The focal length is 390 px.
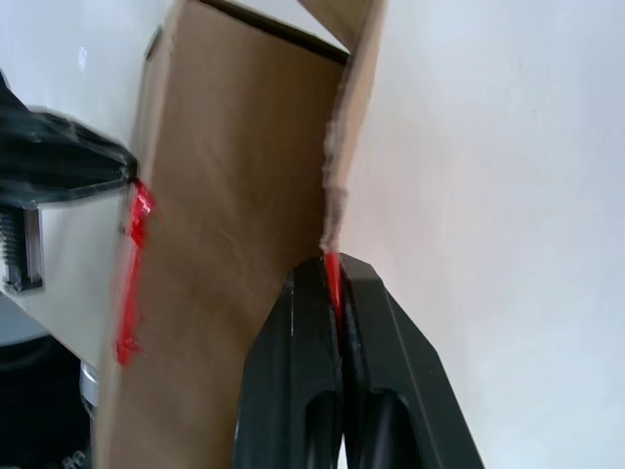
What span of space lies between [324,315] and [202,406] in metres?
0.052

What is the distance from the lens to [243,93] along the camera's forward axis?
99mm

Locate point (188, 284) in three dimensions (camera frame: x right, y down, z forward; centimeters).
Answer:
(-3.0, 1.3, 9.8)

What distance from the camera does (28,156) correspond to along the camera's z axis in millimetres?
124

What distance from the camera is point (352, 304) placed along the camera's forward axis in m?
0.069

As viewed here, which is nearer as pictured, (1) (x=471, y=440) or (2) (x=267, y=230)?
(1) (x=471, y=440)

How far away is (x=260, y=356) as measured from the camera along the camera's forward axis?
6.1 cm

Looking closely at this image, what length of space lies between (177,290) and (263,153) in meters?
0.042

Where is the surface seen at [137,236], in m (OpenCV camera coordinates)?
(-0.043, 0.000, 0.097)

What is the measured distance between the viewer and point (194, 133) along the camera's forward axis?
0.098 meters

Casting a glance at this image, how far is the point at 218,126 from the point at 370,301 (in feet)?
0.199

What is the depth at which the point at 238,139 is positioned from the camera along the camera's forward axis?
0.326 ft

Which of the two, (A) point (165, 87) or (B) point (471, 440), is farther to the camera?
(A) point (165, 87)

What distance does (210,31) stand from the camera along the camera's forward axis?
0.098m

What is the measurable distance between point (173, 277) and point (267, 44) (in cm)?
6.5

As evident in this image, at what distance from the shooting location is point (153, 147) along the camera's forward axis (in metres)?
0.097

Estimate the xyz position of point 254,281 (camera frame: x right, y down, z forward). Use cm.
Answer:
(-1.4, 1.2, 10.1)

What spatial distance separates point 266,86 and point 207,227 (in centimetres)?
4.0

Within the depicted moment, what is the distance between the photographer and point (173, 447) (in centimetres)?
9.7

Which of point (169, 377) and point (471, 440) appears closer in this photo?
point (471, 440)
